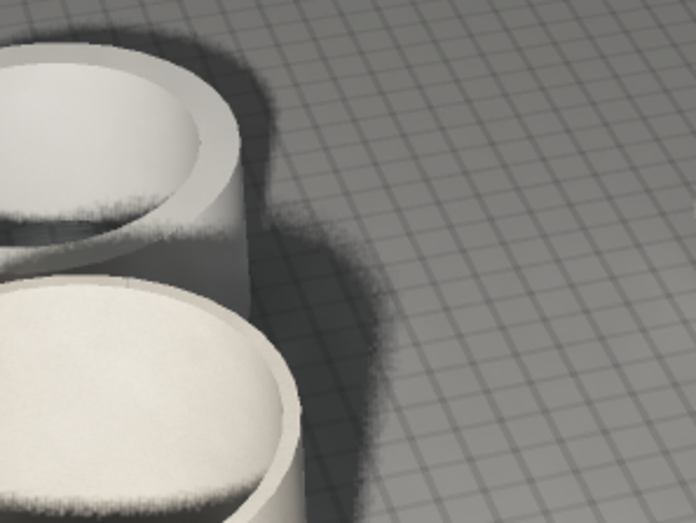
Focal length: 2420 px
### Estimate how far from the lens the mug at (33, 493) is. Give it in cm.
47.4 cm

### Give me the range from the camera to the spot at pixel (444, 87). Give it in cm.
68.1 cm

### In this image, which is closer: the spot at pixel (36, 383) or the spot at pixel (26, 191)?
the spot at pixel (36, 383)

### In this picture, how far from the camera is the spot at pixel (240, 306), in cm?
58.6 cm

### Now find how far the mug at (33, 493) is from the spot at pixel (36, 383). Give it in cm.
2.7 cm

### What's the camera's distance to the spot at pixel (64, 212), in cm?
63.1 cm

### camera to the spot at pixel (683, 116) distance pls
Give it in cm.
66.7 cm

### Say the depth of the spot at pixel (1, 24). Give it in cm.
71.3 cm

